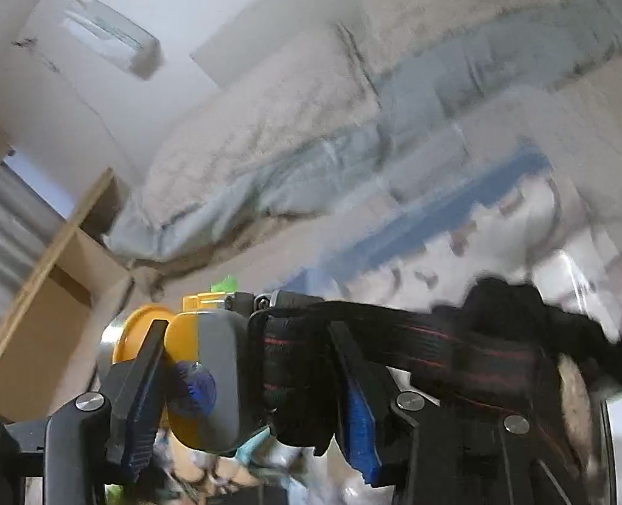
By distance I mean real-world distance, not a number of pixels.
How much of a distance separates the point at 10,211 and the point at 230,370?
4.988 feet

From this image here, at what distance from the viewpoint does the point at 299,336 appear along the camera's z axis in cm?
9.7

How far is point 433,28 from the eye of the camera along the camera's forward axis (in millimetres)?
620

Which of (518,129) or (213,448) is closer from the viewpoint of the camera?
(213,448)

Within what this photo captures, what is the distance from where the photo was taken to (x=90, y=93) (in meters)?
1.07

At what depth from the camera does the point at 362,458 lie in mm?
74

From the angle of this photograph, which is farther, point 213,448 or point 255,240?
point 255,240

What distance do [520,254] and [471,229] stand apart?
0.277 feet

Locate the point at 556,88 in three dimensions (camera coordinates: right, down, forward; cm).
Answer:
(46.3, -28.2, 53.1)

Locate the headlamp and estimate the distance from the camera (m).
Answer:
[210, 381], 0.095 m

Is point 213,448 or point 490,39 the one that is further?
point 490,39

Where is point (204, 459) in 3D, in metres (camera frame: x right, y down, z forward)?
(-0.134, 0.286, 0.443)

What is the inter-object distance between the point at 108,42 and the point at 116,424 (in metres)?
1.18

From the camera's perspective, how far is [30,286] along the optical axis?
32.60 inches

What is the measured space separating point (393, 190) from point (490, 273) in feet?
1.00

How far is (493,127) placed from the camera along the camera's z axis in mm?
589

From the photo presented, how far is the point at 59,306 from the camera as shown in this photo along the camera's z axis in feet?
3.68

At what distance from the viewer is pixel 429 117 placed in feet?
2.14
